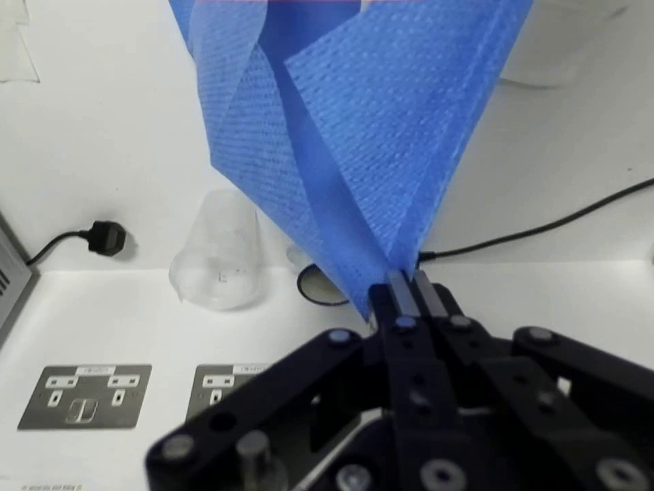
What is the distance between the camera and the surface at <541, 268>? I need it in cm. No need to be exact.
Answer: Roughly 71 cm from the viewpoint.
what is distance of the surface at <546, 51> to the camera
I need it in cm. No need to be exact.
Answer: It's 48 cm away.
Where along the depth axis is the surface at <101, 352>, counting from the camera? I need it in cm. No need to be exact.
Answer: Somewhere near 62 cm.
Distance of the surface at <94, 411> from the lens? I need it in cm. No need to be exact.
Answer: Around 57 cm.
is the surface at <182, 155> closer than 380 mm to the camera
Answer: no
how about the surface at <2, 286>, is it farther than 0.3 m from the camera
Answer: yes
